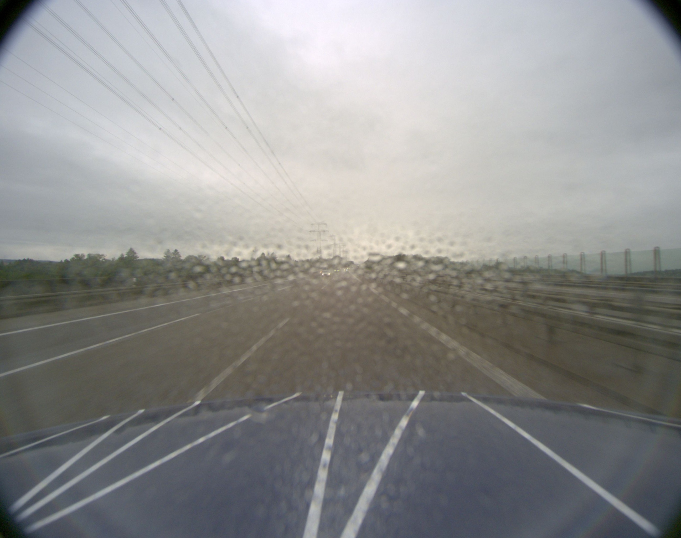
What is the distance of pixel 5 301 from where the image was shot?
9.93 m

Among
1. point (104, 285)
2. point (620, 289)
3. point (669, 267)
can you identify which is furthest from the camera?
point (620, 289)

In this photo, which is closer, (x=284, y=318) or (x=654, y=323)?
(x=654, y=323)

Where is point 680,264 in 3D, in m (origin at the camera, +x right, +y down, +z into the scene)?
(25.55, -0.50, 18.03)

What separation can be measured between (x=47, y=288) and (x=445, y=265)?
64502mm

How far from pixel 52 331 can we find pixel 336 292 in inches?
513

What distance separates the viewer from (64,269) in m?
77.8

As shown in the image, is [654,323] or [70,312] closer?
[654,323]

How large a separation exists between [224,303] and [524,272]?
3827 centimetres

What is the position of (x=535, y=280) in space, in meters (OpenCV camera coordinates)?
(24.49, 1.06, 30.26)

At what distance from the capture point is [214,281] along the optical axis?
85.0 feet

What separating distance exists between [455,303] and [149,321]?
34.4ft

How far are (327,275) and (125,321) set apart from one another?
136 feet

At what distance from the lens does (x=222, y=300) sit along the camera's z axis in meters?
14.1

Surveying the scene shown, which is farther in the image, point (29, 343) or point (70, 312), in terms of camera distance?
point (70, 312)

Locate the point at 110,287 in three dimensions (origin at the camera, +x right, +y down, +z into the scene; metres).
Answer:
(-15.10, 1.02, 15.61)

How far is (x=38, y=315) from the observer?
10.5 meters

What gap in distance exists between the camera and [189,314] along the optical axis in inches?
383

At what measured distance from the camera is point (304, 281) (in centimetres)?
3296

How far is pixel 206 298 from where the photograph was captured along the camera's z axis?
15.7 m

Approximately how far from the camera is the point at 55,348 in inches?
222

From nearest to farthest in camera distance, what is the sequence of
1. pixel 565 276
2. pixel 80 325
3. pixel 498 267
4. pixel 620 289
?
pixel 80 325 → pixel 620 289 → pixel 565 276 → pixel 498 267

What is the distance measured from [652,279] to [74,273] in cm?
12731
